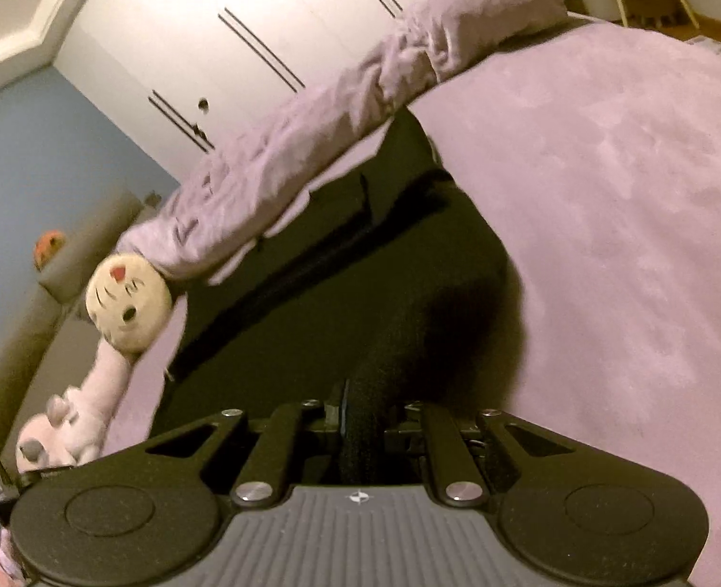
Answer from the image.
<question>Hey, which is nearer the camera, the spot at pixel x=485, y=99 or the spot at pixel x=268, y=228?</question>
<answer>The spot at pixel x=485, y=99</answer>
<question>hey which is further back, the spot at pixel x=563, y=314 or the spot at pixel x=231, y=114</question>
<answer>The spot at pixel x=231, y=114</answer>
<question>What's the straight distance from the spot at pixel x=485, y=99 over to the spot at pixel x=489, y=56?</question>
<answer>22.2 centimetres</answer>
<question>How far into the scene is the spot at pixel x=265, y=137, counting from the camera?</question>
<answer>90.2 centimetres</answer>
